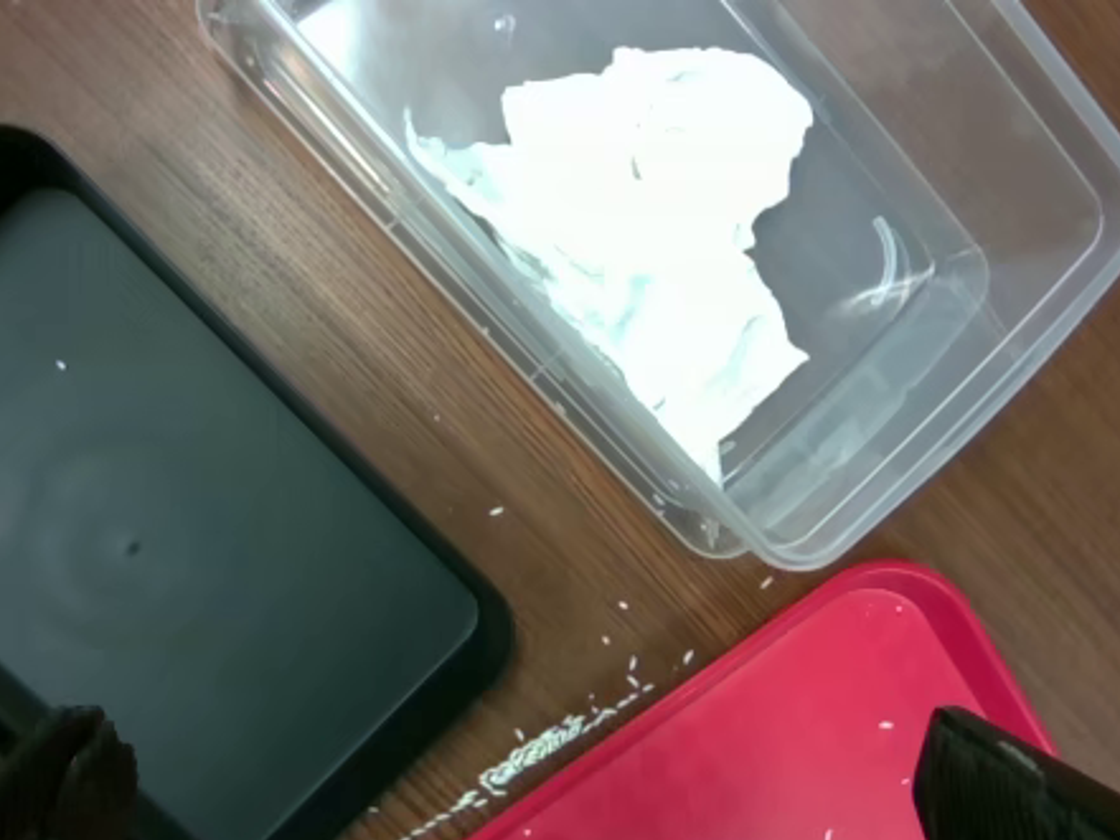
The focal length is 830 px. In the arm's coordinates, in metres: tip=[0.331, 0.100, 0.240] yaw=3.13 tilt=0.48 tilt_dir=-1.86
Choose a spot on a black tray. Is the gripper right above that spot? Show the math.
Black tray: at (95, 511)
Where the gripper would land: (439, 542)
Offset right in the picture ≈ -0.135 m
Offset up in the picture ≈ 0.013 m
Picture right, in the arm's axes = (cos(yaw), sin(yaw)) = (cos(3.13), sin(3.13)) = (-1.000, 0.012)
Picture up, in the arm's axes = (-sin(yaw), cos(yaw)) = (-0.012, -1.000)
Move = offset right * picture right + offset up * picture up = -0.135 * (-1.000, 0.012) + 0.013 * (-0.012, -1.000) = (0.135, -0.015) m
New position = tip + move = (0.331, 0.100) + (0.135, -0.015) = (0.466, 0.085) m
Length of the move = sqrt(0.135^2 + (-0.015)^2) = 0.136 m
Lined up (within 0.02 m)? 0.136 >= 0.02, so no
